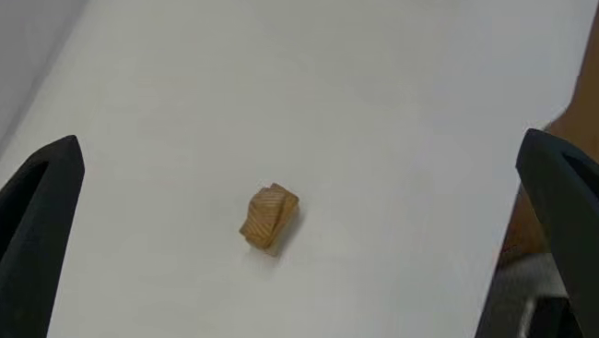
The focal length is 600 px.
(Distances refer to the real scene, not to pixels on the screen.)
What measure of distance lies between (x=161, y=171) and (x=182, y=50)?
0.515ft

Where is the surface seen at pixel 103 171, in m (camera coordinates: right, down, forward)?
(-0.226, 0.003, 0.672)

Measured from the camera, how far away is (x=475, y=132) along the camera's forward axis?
62.4 cm

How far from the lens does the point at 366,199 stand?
615 millimetres

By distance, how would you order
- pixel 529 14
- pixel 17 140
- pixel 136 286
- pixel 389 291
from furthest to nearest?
pixel 17 140
pixel 529 14
pixel 136 286
pixel 389 291

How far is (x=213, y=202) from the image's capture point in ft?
2.094

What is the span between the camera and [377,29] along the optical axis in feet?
2.246

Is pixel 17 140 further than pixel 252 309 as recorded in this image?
Yes

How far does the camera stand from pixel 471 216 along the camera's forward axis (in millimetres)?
594

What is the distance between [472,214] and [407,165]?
0.080 m

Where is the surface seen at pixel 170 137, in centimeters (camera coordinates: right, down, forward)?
(-14.8, -3.6, 67.5)

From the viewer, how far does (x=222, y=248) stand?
0.618 m

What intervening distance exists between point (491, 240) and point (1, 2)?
0.577 m

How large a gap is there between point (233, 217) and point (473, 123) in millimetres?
268

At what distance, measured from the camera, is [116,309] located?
611 millimetres

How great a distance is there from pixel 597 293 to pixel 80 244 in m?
0.619

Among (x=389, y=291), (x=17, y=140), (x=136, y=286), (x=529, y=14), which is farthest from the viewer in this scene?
(x=17, y=140)

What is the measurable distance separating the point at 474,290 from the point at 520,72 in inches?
9.35

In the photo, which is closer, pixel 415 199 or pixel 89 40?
pixel 415 199

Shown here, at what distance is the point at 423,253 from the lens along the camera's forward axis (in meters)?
0.587

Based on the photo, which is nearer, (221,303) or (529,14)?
(221,303)

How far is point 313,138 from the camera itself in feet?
2.128

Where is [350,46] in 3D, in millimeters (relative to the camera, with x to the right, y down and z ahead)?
(57, -138, 682)
